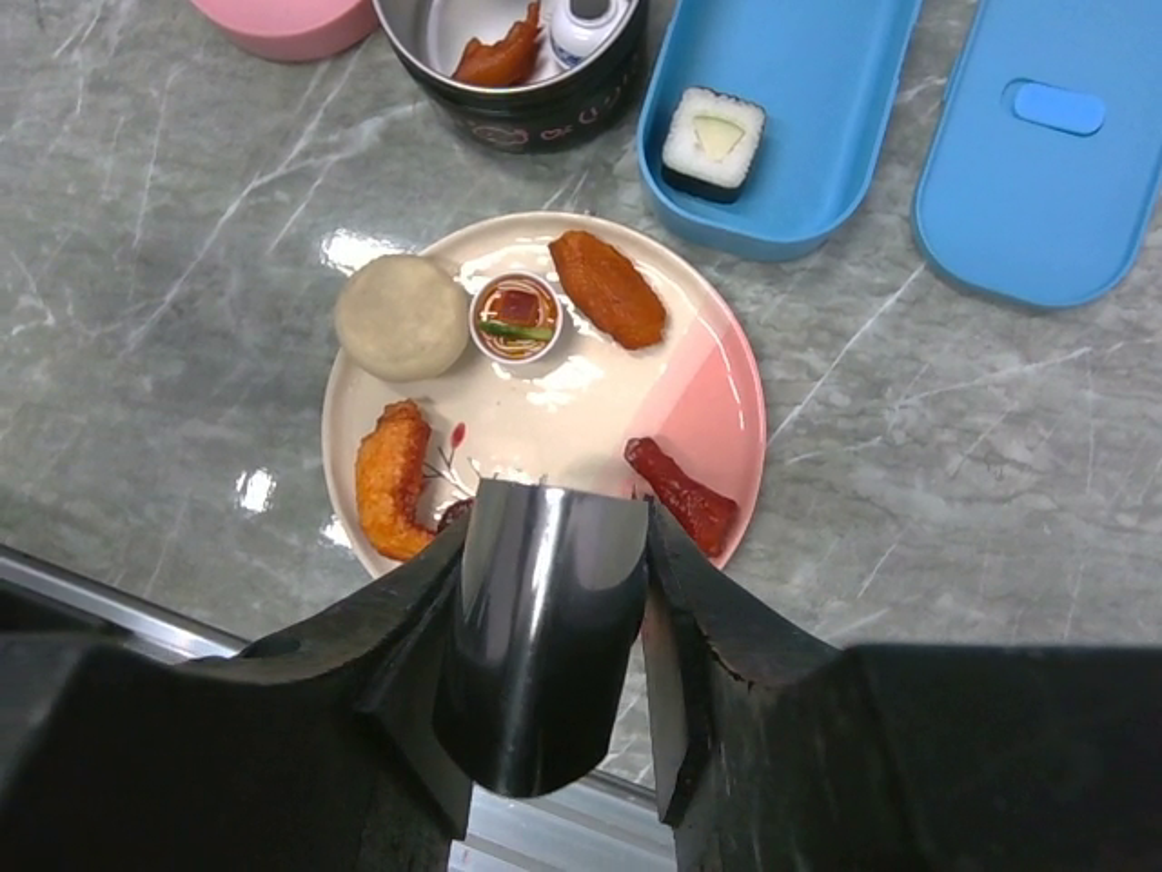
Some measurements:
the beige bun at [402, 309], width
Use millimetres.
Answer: In reality, the beige bun at [402, 309] is 58 mm wide.
